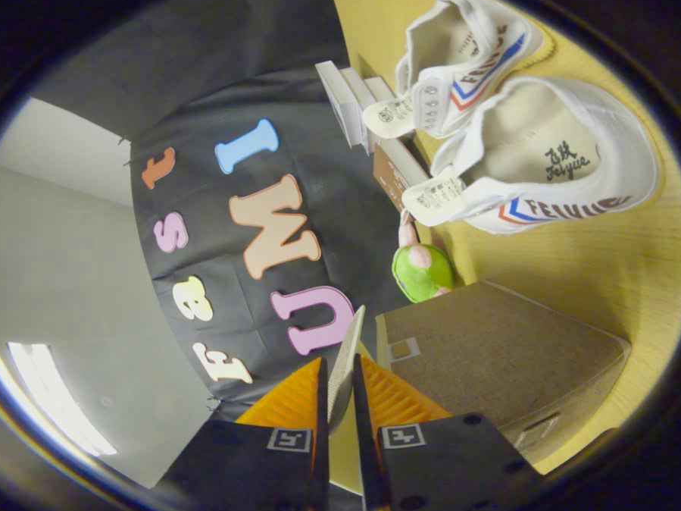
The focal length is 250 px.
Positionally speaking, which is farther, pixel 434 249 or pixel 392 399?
pixel 434 249

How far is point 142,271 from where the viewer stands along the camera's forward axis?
1100 mm

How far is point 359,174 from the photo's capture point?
84.6cm

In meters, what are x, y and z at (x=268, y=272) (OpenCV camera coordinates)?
(-0.277, 0.074, 0.927)

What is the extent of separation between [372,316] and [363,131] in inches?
28.67

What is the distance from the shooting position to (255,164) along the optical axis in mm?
875

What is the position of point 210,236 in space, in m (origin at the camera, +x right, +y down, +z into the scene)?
(-0.536, -0.093, 0.930)

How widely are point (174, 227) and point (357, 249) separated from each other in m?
0.823

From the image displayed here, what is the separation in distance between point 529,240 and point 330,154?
806mm

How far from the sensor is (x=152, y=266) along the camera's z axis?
98.2 centimetres

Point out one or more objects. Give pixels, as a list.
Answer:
- smooth yellow wooden table (607, 255)

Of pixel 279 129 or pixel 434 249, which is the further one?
pixel 279 129

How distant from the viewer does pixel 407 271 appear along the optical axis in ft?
1.487

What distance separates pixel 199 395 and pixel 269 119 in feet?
5.478

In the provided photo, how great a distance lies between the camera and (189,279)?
960mm

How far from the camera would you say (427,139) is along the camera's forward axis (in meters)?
0.302

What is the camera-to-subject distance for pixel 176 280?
3.186 feet

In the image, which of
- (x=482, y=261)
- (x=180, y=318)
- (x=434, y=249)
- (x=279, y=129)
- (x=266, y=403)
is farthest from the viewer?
(x=180, y=318)
